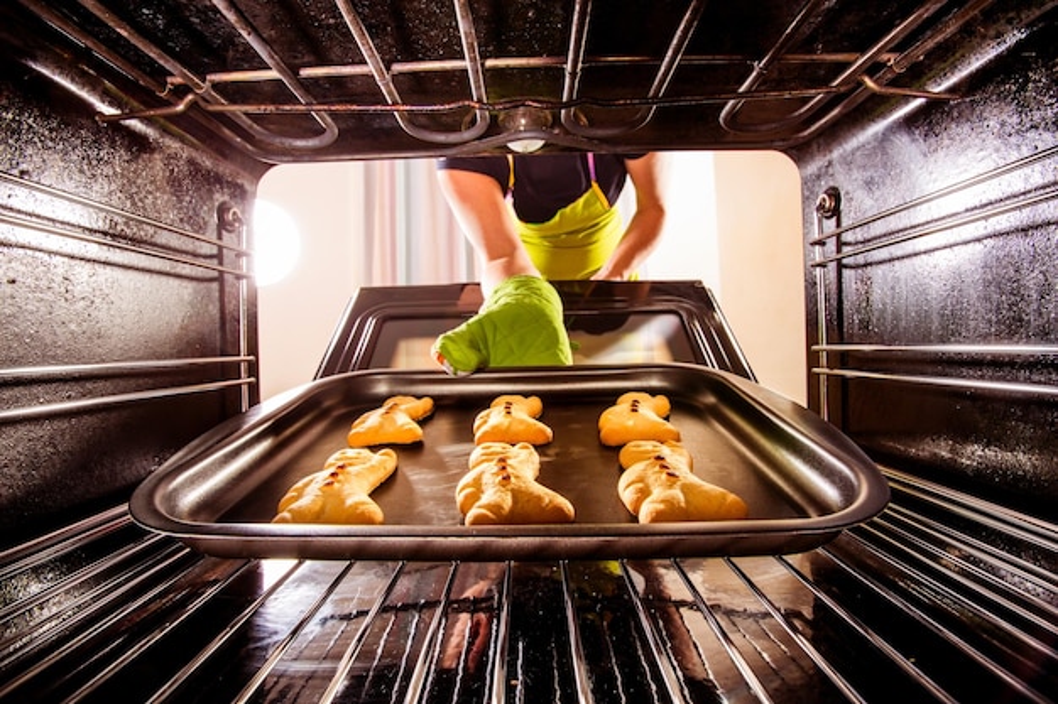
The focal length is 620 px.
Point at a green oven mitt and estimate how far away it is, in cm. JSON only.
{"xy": [509, 331], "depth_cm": 59.8}
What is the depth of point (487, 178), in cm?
88.8
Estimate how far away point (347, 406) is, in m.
0.564
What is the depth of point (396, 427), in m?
0.479
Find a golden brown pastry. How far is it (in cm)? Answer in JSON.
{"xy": [671, 487], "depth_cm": 35.4}
